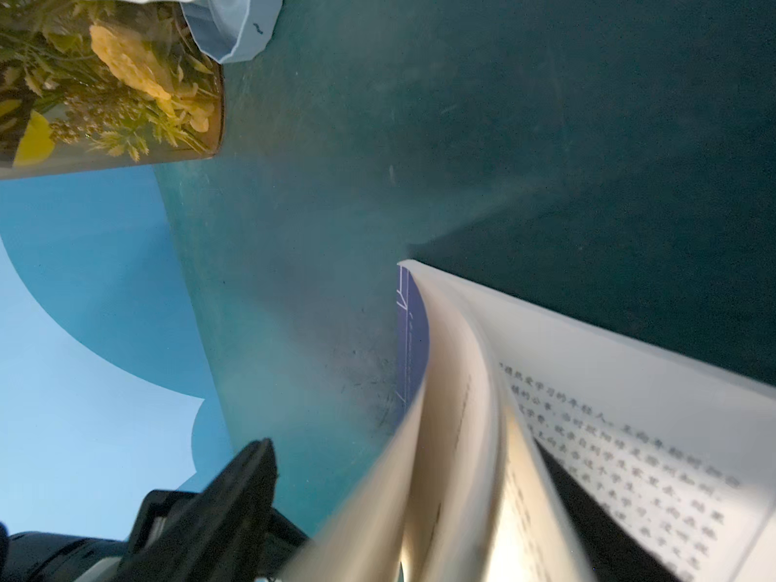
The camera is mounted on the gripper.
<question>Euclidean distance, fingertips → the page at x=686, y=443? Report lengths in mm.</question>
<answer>76 mm</answer>
